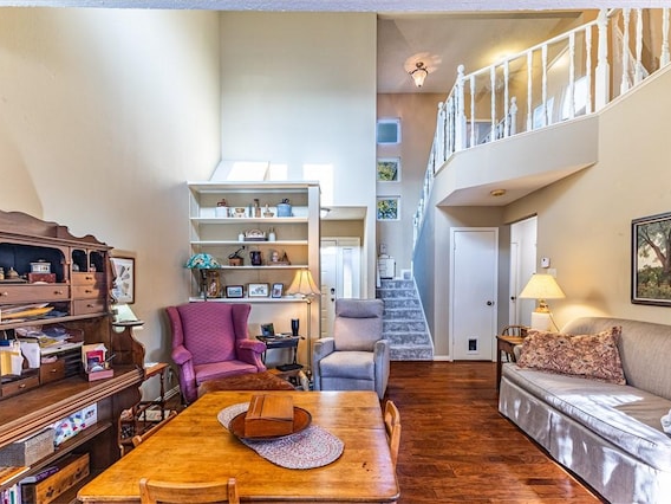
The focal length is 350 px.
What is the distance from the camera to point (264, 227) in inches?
184

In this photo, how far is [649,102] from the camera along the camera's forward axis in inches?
106

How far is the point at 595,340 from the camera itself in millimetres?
2803

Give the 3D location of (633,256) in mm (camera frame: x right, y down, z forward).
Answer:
(2449, 34, 2848)

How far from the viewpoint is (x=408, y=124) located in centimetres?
756

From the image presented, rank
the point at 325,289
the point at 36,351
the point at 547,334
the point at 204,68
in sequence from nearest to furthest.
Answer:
the point at 36,351 → the point at 547,334 → the point at 204,68 → the point at 325,289

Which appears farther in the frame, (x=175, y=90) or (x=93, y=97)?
(x=175, y=90)

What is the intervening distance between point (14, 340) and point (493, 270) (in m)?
5.31

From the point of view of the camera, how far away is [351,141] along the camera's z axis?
207 inches

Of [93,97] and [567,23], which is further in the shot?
[567,23]

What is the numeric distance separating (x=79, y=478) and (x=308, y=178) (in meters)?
4.17

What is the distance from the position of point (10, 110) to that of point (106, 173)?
0.85m

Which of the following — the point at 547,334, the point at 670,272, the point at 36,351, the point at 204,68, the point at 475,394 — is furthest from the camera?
the point at 204,68

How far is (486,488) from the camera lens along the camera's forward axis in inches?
86.9

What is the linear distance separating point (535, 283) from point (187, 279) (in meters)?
3.90

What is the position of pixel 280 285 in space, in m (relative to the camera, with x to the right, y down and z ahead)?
(-0.71, 0.43, 4.52)

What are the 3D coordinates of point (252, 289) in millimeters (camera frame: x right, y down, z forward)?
(-1074, 480, 4527)

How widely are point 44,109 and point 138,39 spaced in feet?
4.91

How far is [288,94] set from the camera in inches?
208

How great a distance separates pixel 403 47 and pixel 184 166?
415 centimetres

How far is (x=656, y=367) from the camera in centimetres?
242

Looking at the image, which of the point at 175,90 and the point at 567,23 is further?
the point at 567,23

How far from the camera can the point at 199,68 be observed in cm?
456
